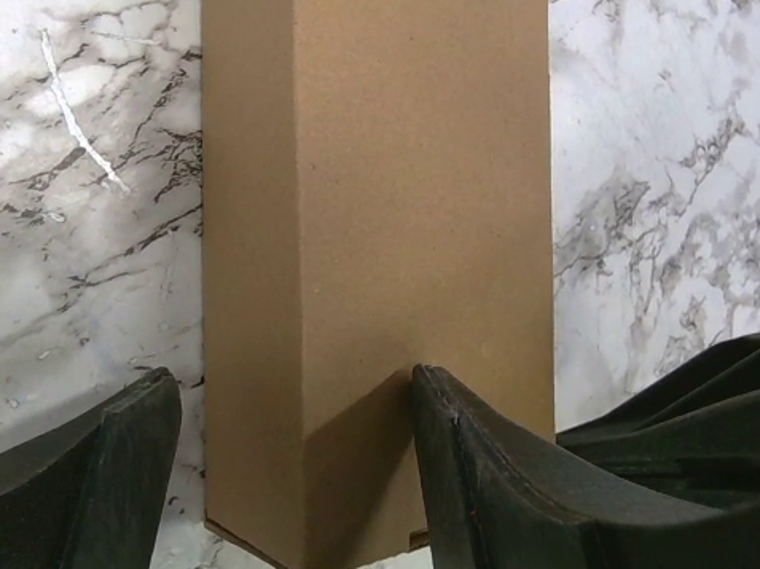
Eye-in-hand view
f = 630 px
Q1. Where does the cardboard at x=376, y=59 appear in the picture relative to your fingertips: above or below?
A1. above

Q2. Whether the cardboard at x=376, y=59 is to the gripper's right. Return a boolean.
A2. true

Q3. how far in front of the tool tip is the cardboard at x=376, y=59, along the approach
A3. ~5.5 cm

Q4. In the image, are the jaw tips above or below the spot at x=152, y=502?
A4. above

